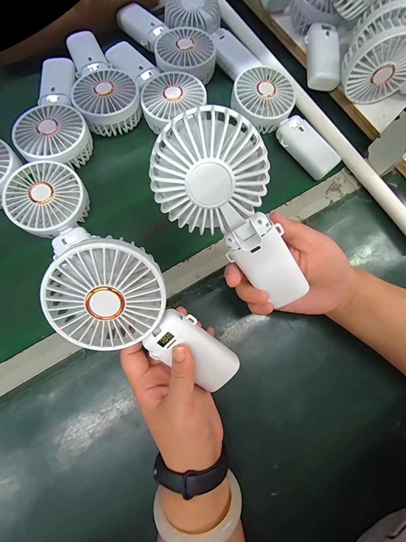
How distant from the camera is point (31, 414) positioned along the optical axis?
0.899 feet

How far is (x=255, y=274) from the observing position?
0.244 meters

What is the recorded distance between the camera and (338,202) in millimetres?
364

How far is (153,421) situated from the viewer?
0.225m

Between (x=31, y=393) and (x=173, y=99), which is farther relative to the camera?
(x=173, y=99)

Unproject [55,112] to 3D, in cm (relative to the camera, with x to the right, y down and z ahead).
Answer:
(-18.8, -20.3, 34.4)

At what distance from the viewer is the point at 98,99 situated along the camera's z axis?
0.348 metres

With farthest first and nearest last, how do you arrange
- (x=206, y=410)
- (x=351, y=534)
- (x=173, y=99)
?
1. (x=173, y=99)
2. (x=351, y=534)
3. (x=206, y=410)

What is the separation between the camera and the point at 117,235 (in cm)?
36.5

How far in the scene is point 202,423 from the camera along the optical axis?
0.228 metres

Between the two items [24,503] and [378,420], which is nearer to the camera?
[24,503]

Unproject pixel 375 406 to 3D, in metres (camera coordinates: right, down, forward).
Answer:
(0.196, 0.153, 0.305)

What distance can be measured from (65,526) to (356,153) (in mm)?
546

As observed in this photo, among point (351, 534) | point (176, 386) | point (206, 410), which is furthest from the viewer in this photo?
point (351, 534)

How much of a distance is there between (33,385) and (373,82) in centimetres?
55.1

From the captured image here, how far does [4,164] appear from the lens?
31.5 cm

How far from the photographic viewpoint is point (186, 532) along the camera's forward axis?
21.3 cm

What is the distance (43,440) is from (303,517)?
27.5cm

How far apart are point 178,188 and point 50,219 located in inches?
7.70

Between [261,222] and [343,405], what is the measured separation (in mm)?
237

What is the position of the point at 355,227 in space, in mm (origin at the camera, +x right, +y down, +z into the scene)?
(203, -58, 357)

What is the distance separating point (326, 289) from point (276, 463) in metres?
0.193

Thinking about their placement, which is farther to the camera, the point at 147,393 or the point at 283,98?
the point at 283,98
